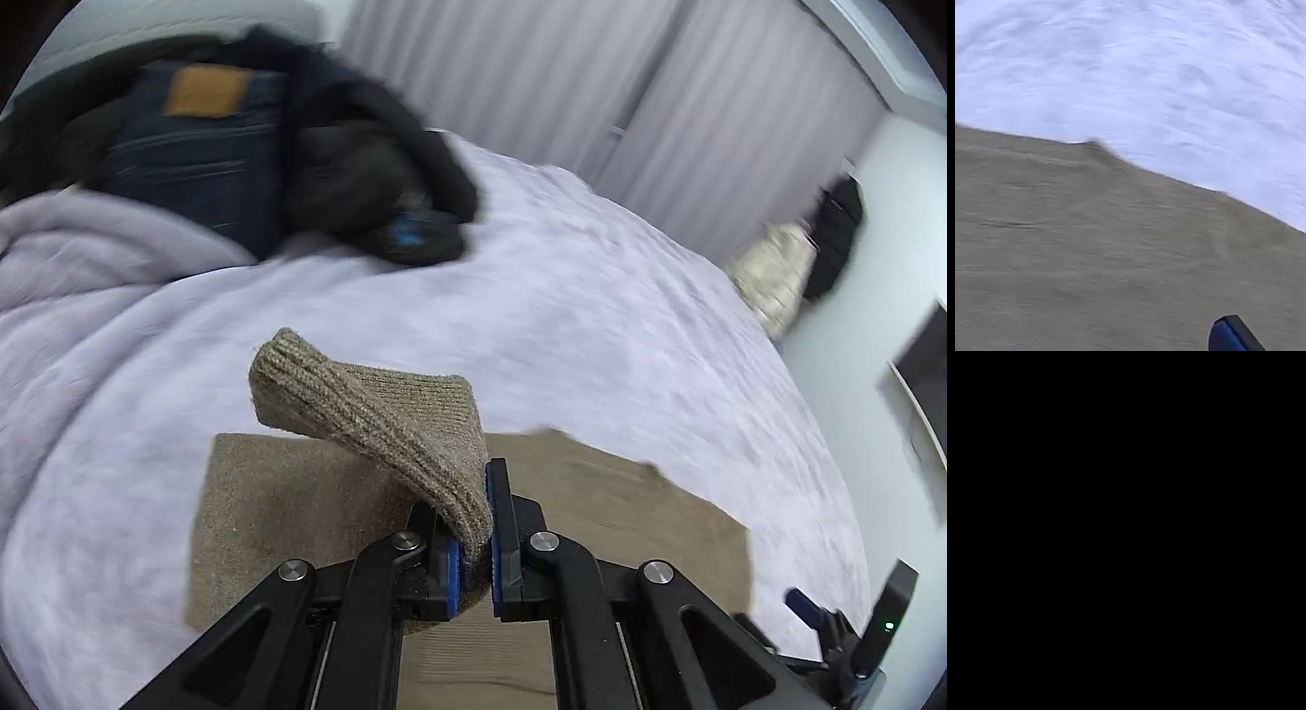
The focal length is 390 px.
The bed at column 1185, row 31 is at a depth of 49.2 cm.
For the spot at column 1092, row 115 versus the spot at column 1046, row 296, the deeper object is the spot at column 1092, row 115.
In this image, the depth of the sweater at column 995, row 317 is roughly 19.2 cm.
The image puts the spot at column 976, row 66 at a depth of 35.6 cm.
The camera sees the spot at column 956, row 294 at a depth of 19.6 cm.
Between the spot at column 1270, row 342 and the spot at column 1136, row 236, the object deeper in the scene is the spot at column 1136, row 236.
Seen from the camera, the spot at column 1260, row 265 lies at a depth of 23.9 cm.
